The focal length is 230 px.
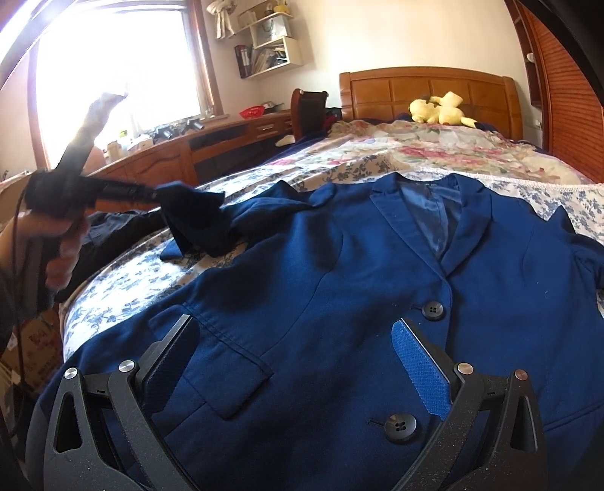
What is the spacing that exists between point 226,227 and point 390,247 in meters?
0.220

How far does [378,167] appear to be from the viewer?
0.549m

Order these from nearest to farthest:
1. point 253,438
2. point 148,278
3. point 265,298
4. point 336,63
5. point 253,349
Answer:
point 253,438, point 253,349, point 265,298, point 148,278, point 336,63

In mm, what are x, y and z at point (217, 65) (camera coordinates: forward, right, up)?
(1466, -688, 1617)

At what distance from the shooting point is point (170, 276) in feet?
0.982

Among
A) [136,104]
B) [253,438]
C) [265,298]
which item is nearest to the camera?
[253,438]

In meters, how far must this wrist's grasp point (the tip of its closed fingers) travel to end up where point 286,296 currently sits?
0.081

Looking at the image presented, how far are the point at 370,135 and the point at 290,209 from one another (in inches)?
46.41

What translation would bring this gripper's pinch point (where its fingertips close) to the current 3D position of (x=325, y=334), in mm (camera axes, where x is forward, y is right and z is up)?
(35, 21, -25)

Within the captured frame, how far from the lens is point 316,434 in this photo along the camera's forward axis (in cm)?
9.8

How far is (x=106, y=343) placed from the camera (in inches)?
5.99

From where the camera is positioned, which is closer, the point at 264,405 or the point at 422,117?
the point at 264,405

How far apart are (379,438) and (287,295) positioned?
147 mm

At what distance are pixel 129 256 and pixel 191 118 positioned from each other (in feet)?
4.788

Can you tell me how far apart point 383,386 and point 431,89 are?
1873mm

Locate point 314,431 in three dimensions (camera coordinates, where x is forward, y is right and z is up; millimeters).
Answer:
(100, 10, -100)

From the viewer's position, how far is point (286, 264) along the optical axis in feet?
0.812

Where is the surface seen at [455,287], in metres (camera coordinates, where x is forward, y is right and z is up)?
(0.180, 0.150, -0.035)

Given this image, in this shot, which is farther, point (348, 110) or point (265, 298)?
point (348, 110)

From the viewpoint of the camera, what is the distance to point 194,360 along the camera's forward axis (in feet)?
0.497

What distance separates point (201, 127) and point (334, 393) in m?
1.560

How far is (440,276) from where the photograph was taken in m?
0.194

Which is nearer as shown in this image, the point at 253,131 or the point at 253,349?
the point at 253,349

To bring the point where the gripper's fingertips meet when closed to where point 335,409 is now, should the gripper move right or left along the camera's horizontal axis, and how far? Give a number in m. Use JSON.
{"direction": "right", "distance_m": 0.022}

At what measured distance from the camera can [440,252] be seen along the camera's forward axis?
0.234 metres

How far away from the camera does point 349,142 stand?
1.089 m

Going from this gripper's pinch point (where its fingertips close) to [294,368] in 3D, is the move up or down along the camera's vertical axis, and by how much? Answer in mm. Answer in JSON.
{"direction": "down", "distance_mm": 42}
